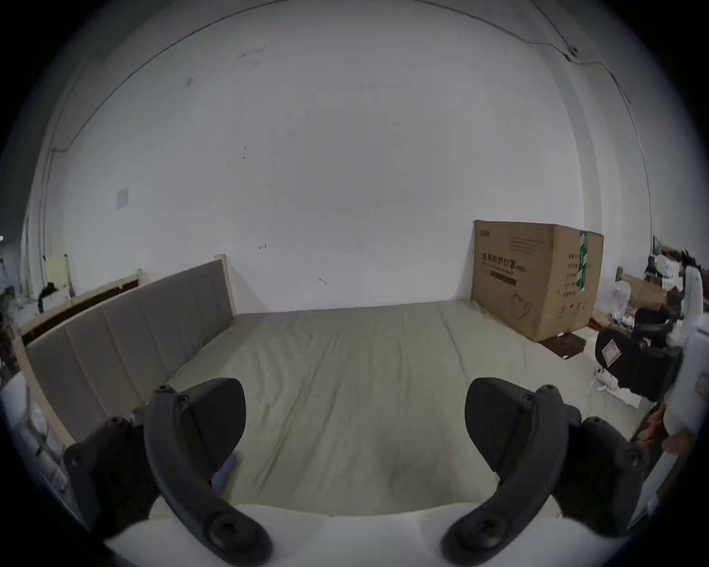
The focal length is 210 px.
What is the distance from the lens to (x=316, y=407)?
494 mm

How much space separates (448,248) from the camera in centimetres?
115.5

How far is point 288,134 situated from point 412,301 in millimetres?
1210

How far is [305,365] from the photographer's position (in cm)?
68.0

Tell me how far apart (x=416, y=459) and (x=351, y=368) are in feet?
1.22

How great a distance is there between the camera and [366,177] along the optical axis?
1.03m

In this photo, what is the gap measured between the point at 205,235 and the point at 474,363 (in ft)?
4.96

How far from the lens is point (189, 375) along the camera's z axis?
57.5 centimetres

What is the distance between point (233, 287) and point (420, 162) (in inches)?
52.06

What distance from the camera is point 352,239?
112.0 centimetres

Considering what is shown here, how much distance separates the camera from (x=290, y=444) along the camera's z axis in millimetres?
374

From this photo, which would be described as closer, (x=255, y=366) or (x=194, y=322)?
(x=255, y=366)

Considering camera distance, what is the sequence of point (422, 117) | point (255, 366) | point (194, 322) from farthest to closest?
point (422, 117)
point (194, 322)
point (255, 366)

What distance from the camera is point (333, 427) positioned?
429 mm

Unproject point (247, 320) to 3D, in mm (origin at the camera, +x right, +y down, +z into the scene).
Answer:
(-607, 203, 1082)

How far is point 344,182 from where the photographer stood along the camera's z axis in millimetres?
1036

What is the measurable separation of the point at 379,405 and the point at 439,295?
90.2 cm

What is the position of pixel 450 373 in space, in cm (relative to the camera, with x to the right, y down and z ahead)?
(30.4, 28.3, 58.4)

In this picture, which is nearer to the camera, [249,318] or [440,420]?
[440,420]

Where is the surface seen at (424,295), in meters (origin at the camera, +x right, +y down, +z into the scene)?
(0.420, 0.064, 1.222)

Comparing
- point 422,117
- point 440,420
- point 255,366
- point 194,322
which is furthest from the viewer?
point 422,117

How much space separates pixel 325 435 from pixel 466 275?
1182 mm

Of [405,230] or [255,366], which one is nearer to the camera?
[255,366]
